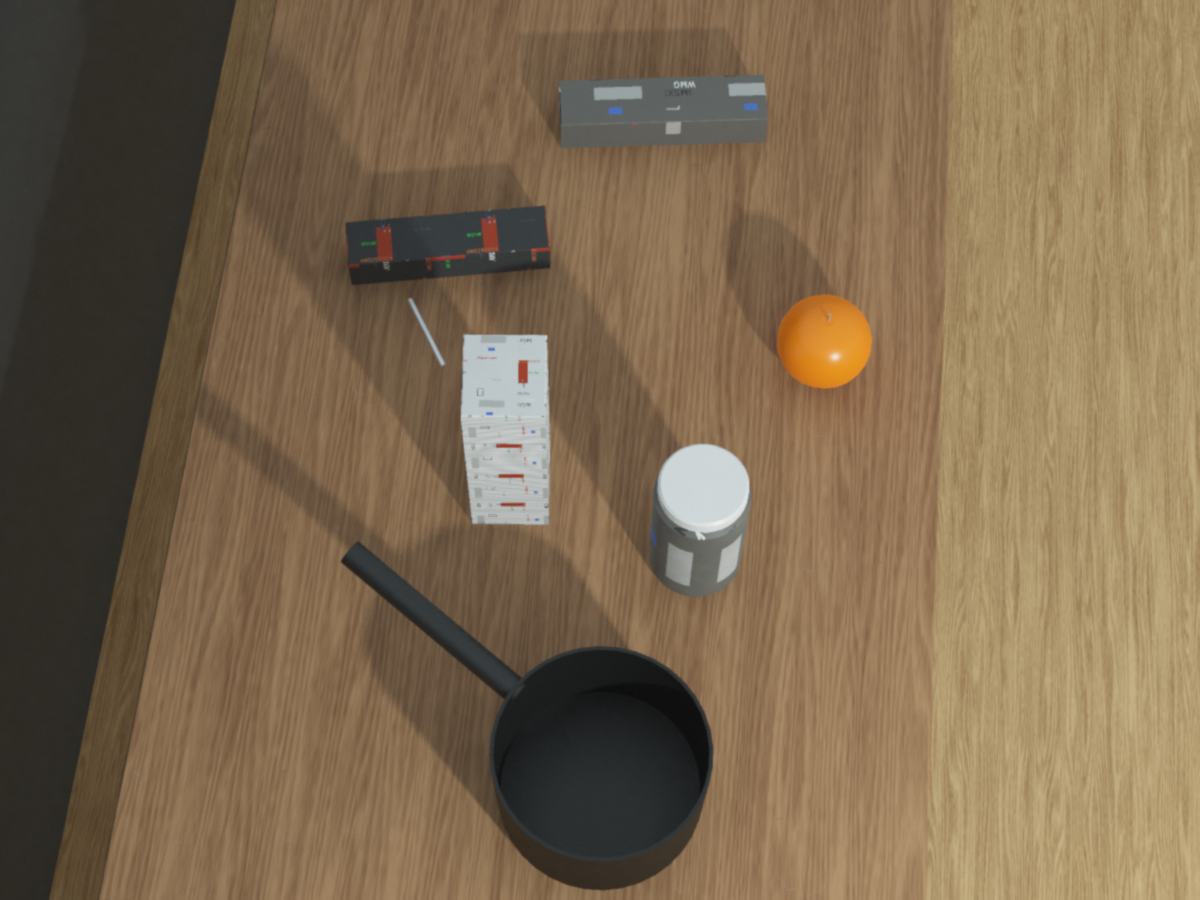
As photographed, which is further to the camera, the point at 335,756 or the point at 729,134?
the point at 729,134

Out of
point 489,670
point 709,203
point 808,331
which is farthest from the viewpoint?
point 709,203

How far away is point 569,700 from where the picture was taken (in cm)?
176.0

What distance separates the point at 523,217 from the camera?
1922 mm

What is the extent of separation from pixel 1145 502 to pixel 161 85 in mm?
1266

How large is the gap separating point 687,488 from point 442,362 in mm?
309

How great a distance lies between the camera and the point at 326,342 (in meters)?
1.905

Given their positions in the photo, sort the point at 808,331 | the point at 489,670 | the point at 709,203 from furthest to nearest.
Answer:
1. the point at 709,203
2. the point at 808,331
3. the point at 489,670

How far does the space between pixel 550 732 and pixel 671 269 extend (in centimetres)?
44.5

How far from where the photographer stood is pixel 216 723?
1.753 meters

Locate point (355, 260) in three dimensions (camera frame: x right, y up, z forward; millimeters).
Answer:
(-214, 166, 1901)

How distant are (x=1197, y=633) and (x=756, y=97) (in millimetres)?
946

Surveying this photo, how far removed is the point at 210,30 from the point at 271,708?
127.9 cm

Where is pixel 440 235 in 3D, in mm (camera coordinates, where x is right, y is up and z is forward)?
(-140, 189, 1913)

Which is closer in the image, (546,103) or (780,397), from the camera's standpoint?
(780,397)

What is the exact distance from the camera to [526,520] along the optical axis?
71.80 inches

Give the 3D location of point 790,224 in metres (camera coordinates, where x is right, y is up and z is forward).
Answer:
(0.172, 0.203, 1.962)

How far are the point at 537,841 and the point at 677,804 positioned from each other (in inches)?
5.99

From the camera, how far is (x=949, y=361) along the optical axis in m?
2.681

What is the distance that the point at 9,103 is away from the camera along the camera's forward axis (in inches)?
78.67

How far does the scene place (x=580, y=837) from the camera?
1.711 metres

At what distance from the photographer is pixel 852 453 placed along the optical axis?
1863mm

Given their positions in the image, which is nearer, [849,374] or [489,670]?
[489,670]
